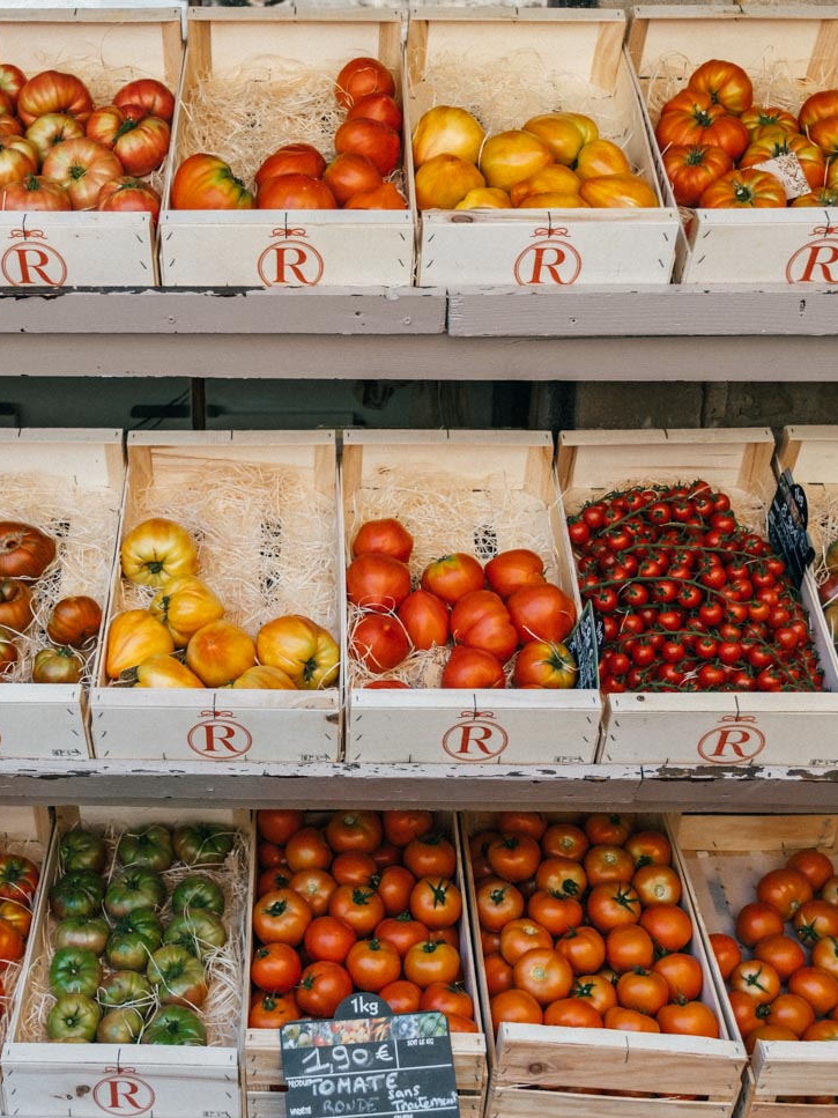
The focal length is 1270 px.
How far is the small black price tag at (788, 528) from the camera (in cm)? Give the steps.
Edge pixels: (780, 472), (796, 585)
Actual size ≈ 24.8 cm
Apparent size = √((796 - 780)² + (585 - 472)²) = 114 px
Depth = focal length × actual size / apparent size = 1270 × 24.8 / 114 = 276.3 cm
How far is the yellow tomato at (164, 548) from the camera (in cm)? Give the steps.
Edge pixels: (120, 553), (197, 554)
Actual size ≈ 17.1 cm
Apparent size = √((197 - 120)² + (554 - 553)²) = 77 px
Depth = focal length × actual size / apparent size = 1270 × 17.1 / 77 = 282.0 cm
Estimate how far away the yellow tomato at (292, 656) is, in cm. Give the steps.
Edge pixels: (256, 652), (339, 652)
Actual size ≈ 17.2 cm
Apparent size = 339 - 256 = 83 px
Depth = focal length × actual size / apparent size = 1270 × 17.2 / 83 = 263.2 cm
